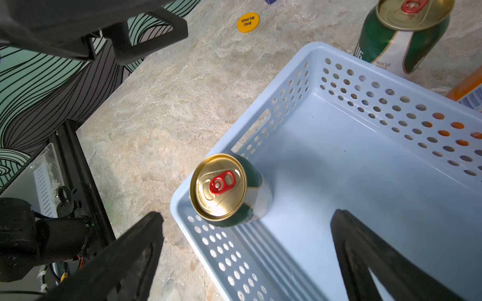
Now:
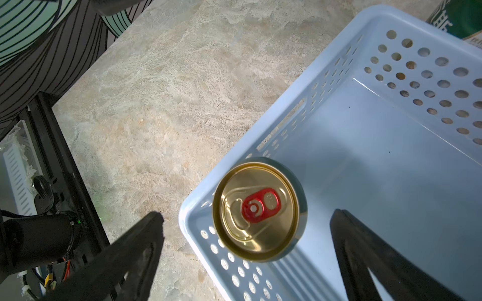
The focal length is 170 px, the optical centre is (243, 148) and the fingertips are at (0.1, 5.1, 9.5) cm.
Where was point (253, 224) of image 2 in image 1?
[217, 196]
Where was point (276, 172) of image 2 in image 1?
[233, 160]
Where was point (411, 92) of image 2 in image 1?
[354, 102]
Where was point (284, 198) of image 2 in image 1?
[238, 177]
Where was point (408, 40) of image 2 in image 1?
[339, 64]
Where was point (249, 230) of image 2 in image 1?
[214, 201]
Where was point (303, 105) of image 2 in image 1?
[268, 116]
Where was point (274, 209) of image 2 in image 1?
[231, 185]
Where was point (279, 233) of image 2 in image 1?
[235, 200]
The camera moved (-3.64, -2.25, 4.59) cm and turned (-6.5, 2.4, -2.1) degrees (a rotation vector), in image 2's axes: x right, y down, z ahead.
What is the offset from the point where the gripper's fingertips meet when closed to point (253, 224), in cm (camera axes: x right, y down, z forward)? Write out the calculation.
Same point in image 1: (217, 196)
Lens distortion: small
With the camera's turn undone = (217, 196) rotated by (6.5, -2.4, 2.1) degrees = (209, 175)
Parallax in y = 175 − 224 = -49 px
Pixels from centre = 175 − 148 = 27 px
Depth = (focal length × move down − pixels from centre × move ahead) ÷ parallax = (170 × (-2.25) − 27 × 4.59) ÷ (-49) = (-382.5 − 123.93) ÷ (-49) = -506.43 ÷ (-49) = 10.3 cm
Right of the camera ≈ 0.6 cm
Down from the camera ≈ 4.3 cm
From the fingertips = (right, down, depth) − fingertips = (0.6, 4.3, 10.3) − (0.1, 5.1, 9.5) = (0.5, -0.8, 0.8) cm
Would closing now pinch that exact spot? maybe
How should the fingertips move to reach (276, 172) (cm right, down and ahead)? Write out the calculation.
Same point in image 1: (233, 160)
Lens distortion: small
With the camera's turn undone = (233, 160) rotated by (6.5, -2.4, 2.1) degrees = (226, 140)
Parallax in x = 226 − 276 = -50 px
Pixels from centre = 226 − 243 = -17 px
Depth = (focal length × move right − pixels from centre × move ahead) ÷ parallax = (170 × (-3.64) − (-17) × 4.59) ÷ (-50) = (-618.8 − (-78.03)) ÷ (-50) = -540.77 ÷ (-50) = 10.8 cm
Right of the camera = (x − centre x) × depth ÷ focal length = (276 − 243) × 10.8 ÷ 170 = 2.1 cm
Down from the camera = (y − centre y) × depth ÷ focal length = (172 − 148) × 10.8 ÷ 170 = 1.5 cm
From the fingertips = (right, down, depth) − fingertips = (2.1, 1.5, 10.8) − (0.1, 5.1, 9.5) = (2.0, -3.6, 1.3) cm
Would closing now pinch that exact spot? no
